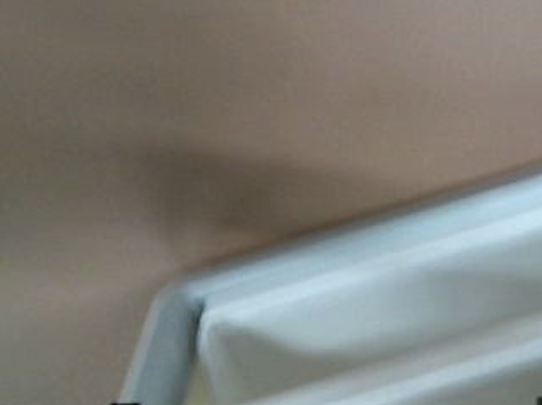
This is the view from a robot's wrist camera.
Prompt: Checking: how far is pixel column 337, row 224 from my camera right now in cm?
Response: 28.2 centimetres.

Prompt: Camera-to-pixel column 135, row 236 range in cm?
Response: 29.3 centimetres.

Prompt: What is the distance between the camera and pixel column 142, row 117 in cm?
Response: 26.5 centimetres.

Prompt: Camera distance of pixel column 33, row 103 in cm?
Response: 26.6 centimetres.

